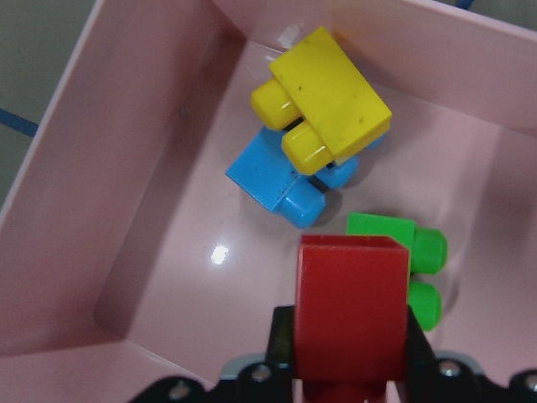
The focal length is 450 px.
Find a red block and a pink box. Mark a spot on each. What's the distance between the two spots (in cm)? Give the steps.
Red block: at (350, 312), depth ≈ 13.1 cm
Pink box: at (145, 272), depth ≈ 29.9 cm
Difference across the image ≈ 12.4 cm
Depth difference = 29.9 - 13.1 = 16.8 cm
Straight-line distance = sqrt(difference across the image^2 + depth difference^2) = sqrt(12.4^2 + 16.8^2) = 20.9 cm
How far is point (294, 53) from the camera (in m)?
0.242
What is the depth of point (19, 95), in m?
0.336
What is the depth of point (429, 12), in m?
0.201
